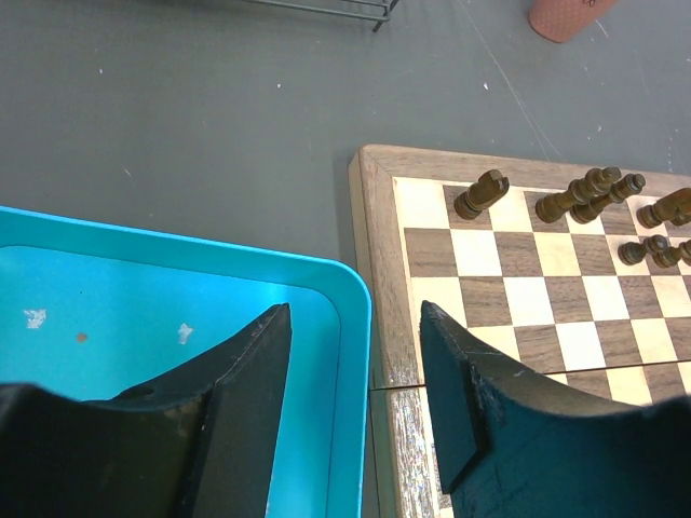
**Which thirds line would the dark pawn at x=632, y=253 have to cross the centre of the frame to reach: left or right?**
left

**Moving the blue tray at x=106, y=304 away from the photo's centre by pushing: which side is the pusher on, right or left?**
right

